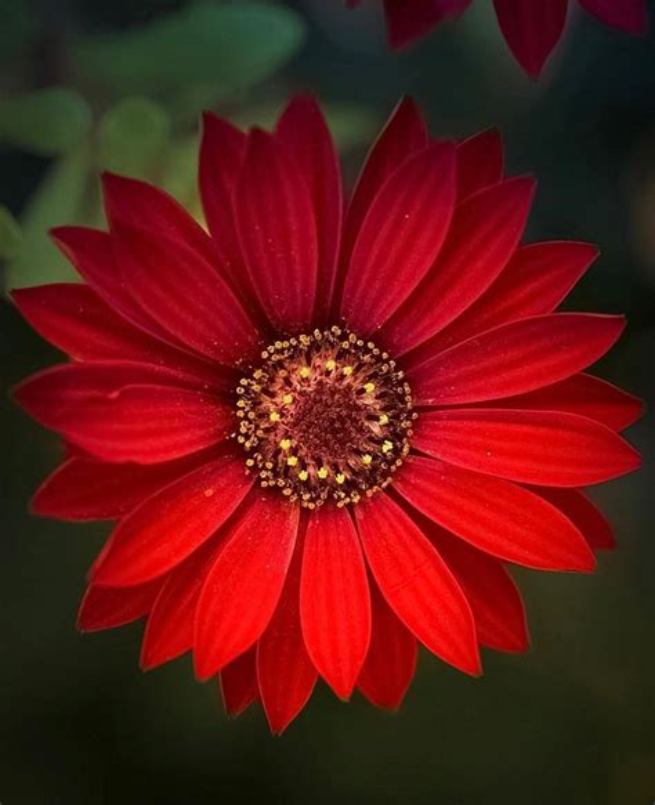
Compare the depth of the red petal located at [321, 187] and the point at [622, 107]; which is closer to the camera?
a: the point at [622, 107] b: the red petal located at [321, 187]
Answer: b
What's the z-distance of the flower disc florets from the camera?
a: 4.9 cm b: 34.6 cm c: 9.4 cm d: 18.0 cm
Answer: d
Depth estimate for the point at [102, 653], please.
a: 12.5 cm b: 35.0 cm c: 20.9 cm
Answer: c
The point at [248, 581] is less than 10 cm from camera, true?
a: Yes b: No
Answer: b
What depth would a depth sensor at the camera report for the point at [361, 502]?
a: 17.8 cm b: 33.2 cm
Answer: a
